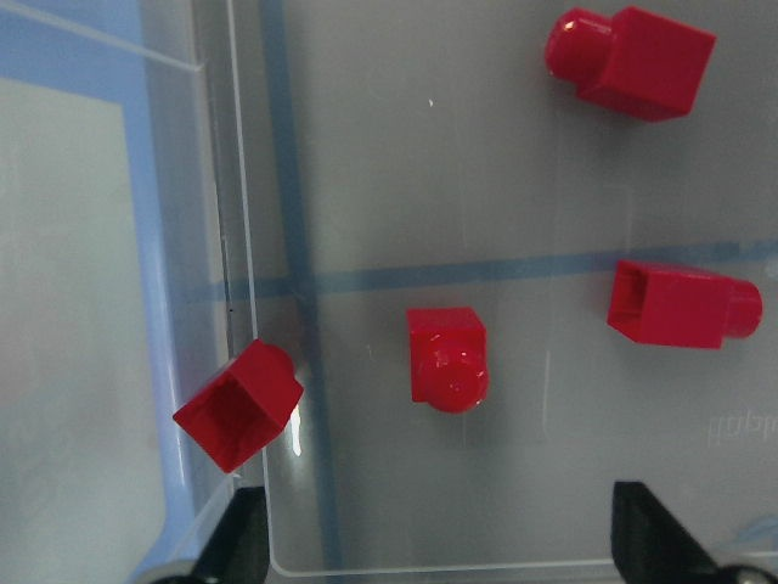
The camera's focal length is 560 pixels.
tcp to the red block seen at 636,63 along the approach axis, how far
0.070 metres more.
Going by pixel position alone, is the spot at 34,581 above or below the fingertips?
The spot at 34,581 appears below the fingertips in the photo.
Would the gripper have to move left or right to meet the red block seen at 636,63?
My answer: right.
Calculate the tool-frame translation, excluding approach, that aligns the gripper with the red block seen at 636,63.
You'd move 0.079 metres right and 0.138 metres up.
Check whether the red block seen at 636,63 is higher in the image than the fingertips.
Yes.
